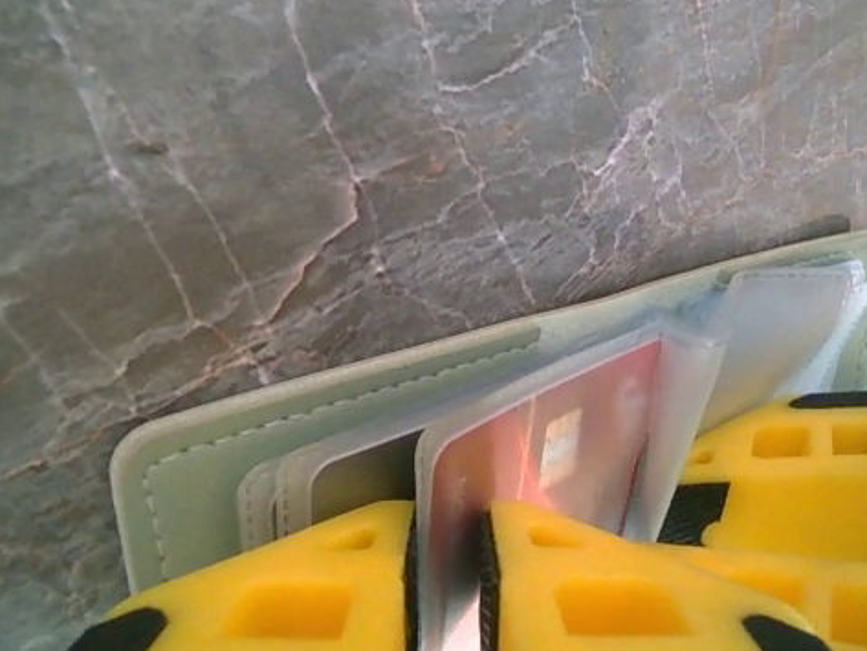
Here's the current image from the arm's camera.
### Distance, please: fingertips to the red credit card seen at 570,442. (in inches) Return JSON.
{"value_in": 0.9}

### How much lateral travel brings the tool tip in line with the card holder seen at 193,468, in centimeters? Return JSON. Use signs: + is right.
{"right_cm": -2.9}

